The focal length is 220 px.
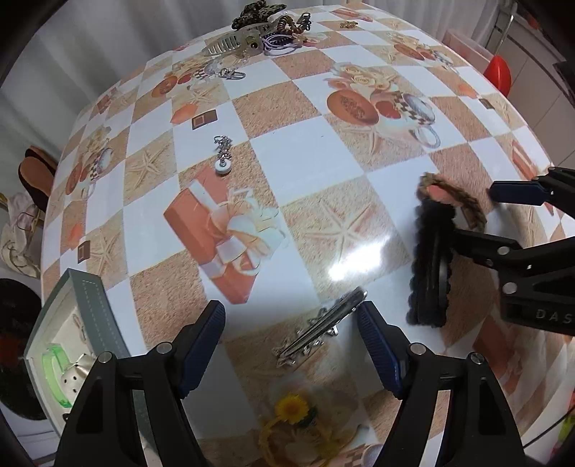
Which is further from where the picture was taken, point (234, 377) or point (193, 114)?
point (193, 114)

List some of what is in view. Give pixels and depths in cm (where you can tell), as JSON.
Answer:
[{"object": "silver hair clip", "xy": [319, 329], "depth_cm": 11.7}, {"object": "table", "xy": [306, 151], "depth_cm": 15.2}, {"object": "grey jewelry box", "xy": [86, 323]}]

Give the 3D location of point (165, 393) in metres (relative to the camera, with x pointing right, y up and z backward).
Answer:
(-0.038, -0.046, -0.049)

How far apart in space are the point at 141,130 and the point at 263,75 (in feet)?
0.492

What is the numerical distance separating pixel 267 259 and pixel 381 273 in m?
0.069

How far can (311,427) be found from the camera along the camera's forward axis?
10.2 cm

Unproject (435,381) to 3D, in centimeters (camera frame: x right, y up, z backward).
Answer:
(4.5, -4.2, -4.8)

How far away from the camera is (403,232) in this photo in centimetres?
13.0

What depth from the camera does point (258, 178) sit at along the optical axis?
149mm

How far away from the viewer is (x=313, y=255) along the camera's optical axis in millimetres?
132

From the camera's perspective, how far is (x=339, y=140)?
153mm

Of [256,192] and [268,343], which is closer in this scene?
[268,343]

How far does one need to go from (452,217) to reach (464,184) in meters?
0.049

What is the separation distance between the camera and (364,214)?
0.445 ft

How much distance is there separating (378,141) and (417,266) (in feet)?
0.323

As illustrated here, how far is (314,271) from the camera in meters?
0.130

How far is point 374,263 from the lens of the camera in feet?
0.417
